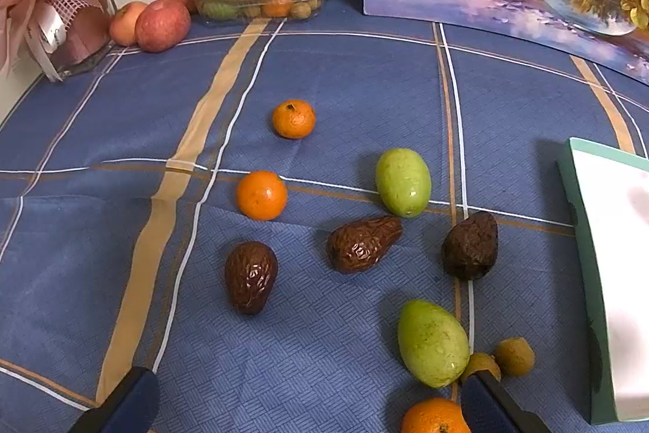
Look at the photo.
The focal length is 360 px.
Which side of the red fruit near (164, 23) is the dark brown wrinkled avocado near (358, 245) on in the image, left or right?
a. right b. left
a
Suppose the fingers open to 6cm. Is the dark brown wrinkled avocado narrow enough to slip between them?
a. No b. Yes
b
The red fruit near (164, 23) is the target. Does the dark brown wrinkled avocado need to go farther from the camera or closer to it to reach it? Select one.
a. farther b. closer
a
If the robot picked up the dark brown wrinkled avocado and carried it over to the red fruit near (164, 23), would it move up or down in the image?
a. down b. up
b
